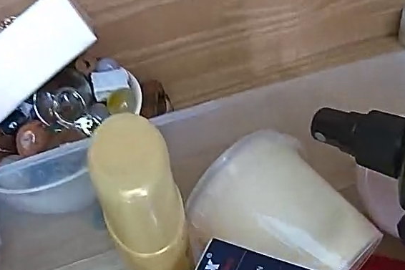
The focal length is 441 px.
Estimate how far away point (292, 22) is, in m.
0.329
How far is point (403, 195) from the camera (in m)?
0.137
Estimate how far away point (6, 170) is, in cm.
16.3
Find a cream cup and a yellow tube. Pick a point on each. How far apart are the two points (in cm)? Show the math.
Cream cup: at (275, 208), depth ≈ 16.8 cm
Yellow tube: at (139, 194), depth ≈ 11.7 cm
Offset in the image plane ≈ 3.9 cm
Depth offset = 16.8 − 11.7 = 5.1 cm
Distance = √(offset in the image plane² + depth offset²) = √(3.9² + 5.1²) = 6.4 cm
